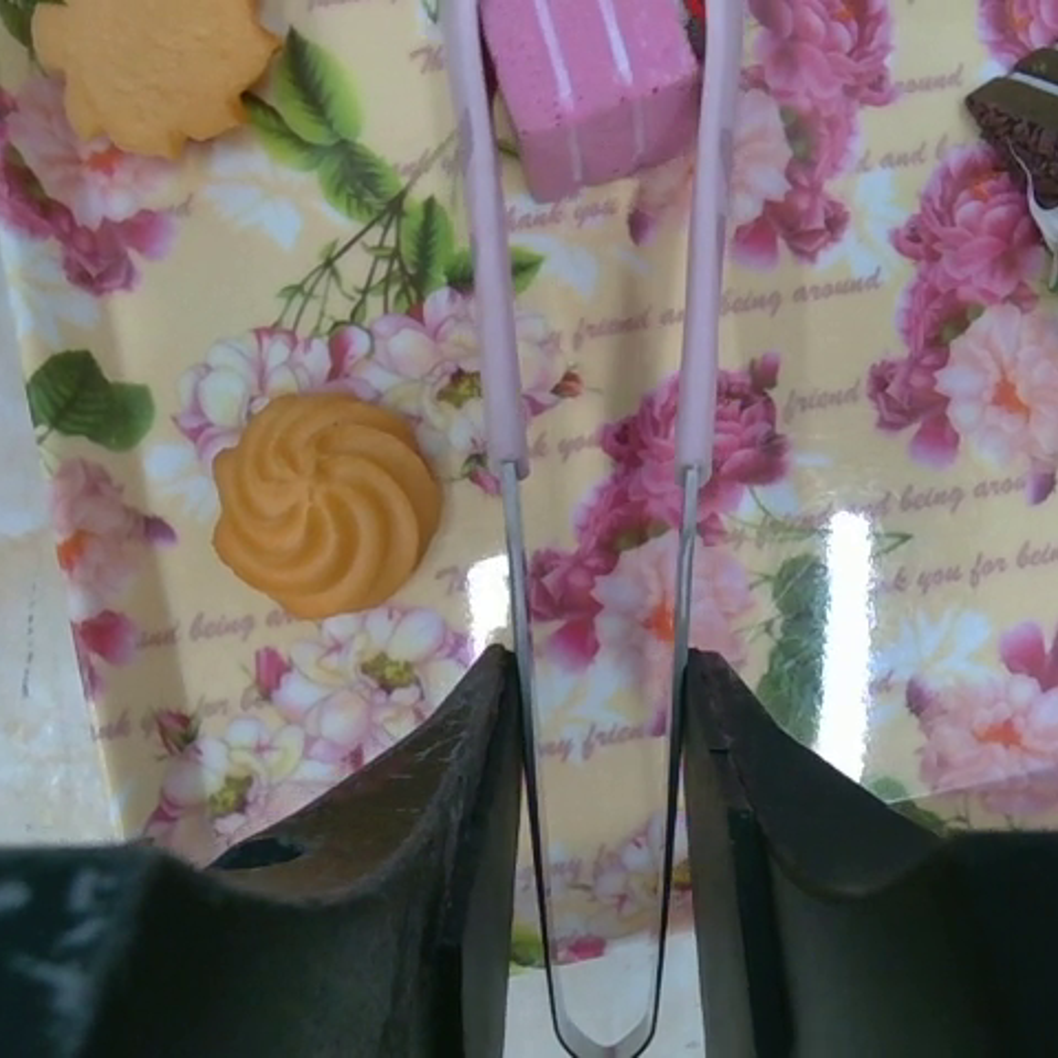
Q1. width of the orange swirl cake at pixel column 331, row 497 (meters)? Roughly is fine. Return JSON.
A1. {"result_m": 0.04}

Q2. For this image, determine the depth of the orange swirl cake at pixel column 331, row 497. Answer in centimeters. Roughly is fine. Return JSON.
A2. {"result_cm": 17}

